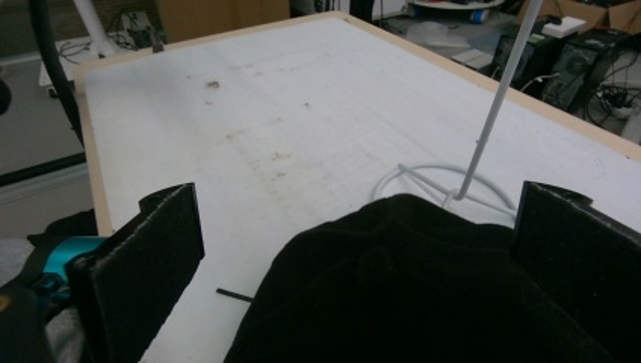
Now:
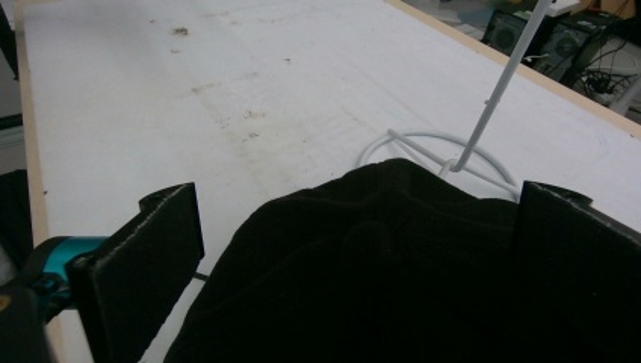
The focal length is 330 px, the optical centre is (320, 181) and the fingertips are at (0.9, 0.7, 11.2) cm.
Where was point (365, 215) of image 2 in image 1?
[375, 242]
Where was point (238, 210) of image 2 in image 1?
[272, 241]
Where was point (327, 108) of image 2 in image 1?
[343, 146]
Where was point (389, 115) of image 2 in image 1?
[399, 150]
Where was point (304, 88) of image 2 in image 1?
[323, 129]
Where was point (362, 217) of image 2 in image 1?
[373, 244]
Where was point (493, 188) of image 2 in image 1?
[493, 212]
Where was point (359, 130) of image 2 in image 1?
[372, 166]
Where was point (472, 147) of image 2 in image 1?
[472, 175]
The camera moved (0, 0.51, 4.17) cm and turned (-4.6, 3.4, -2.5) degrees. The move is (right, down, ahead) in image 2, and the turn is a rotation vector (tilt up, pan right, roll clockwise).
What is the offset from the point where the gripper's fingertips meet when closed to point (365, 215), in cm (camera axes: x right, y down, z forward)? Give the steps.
Same point in image 1: (375, 242)
Lens distortion: small
Without the rotation = (375, 242) rotated by (4.6, -3.4, 2.5) degrees = (352, 216)
Disparity in x = 352 − 365 = -13 px
Pixels from centre = 352 − 320 = 32 px
Depth = (focal length × move right − pixels from centre × move ahead) / disparity = (330 × 0 − 32 × 4.17) / (-13) = (0 − 133.44) / (-13) = -133.44 / (-13) = 10.3 cm
Right of the camera = (x − centre x) × depth / focal length = (365 − 320) × 10.3 / 330 = 1.4 cm
Down from the camera = (y − centre y) × depth / focal length = (215 − 181) × 10.3 / 330 = 1.1 cm
From the fingertips = (right, down, depth) − fingertips = (1.4, 1.1, 10.3) − (0.9, 0.7, 11.2) = (0.5, 0.4, -0.9) cm
Between the fingers? yes
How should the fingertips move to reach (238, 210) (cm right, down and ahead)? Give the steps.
Same point in image 1: (272, 241)
Lens distortion: small, but there's too little parallax to triangulate reliably
Depth ≈ 23.6 cm
Right of the camera = (x − centre x) × depth / focal length = (238 − 320) × 23.6 / 330 = -5.9 cm
Down from the camera = (y − centre y) × depth / focal length = (210 − 181) × 23.6 / 330 = 2.1 cm
From the fingertips = (right, down, depth) − fingertips = (-5.9, 2.1, 23.6) − (0.9, 0.7, 11.2) = (-6.8, 1.4, 12.4) cm
Between the fingers? no
